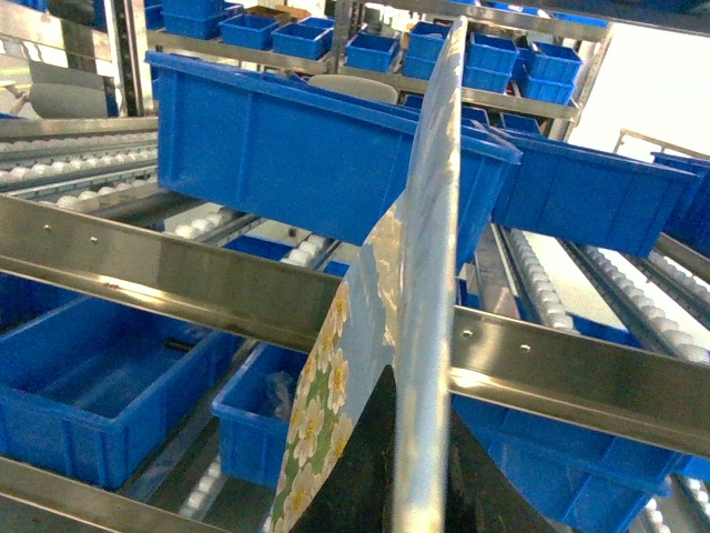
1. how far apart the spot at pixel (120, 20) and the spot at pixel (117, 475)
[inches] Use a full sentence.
The spot at pixel (117, 475) lies at a distance from the spot at pixel (120, 20) of about 41.4 inches.
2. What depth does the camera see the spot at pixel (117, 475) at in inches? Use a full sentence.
Judging by eye, the spot at pixel (117, 475) is 30.7 inches from the camera.
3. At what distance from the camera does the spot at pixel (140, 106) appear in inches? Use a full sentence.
Looking through the camera, the spot at pixel (140, 106) is about 48.4 inches away.
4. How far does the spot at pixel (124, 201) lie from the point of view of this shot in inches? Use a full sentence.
Relative to the camera, the spot at pixel (124, 201) sits at a depth of 23.6 inches.
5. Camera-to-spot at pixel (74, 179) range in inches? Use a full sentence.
Along the camera's viewing axis, the spot at pixel (74, 179) is 31.1 inches out.
